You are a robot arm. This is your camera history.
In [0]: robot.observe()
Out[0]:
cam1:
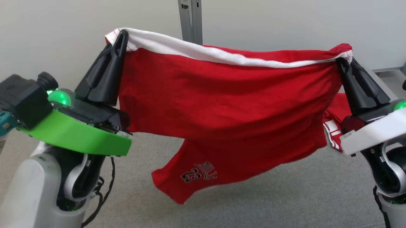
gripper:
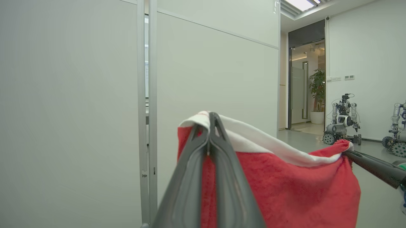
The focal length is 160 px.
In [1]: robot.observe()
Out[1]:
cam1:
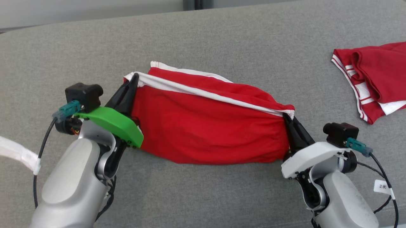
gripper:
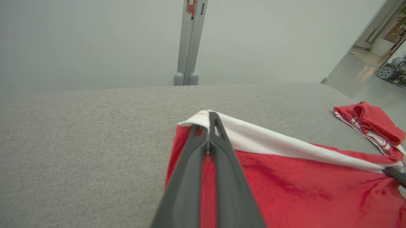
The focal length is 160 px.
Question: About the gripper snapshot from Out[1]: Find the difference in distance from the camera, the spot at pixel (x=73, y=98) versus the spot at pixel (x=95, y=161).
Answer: 80 mm.

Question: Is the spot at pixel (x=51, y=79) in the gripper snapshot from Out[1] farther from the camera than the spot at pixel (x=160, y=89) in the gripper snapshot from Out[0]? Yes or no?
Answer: No.

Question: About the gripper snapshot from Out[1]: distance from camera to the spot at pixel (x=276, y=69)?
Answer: 811 mm.

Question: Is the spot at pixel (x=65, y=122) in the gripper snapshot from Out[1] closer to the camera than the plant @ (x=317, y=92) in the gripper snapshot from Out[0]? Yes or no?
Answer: Yes.

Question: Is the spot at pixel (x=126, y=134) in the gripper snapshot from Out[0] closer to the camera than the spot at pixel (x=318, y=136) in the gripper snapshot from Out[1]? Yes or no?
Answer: No.

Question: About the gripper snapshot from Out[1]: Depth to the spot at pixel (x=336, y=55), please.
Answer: 888 mm.

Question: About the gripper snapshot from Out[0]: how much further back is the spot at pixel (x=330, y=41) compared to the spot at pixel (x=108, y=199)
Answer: 2615 mm.

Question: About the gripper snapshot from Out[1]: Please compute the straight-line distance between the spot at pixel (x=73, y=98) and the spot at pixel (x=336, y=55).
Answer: 1227 mm.

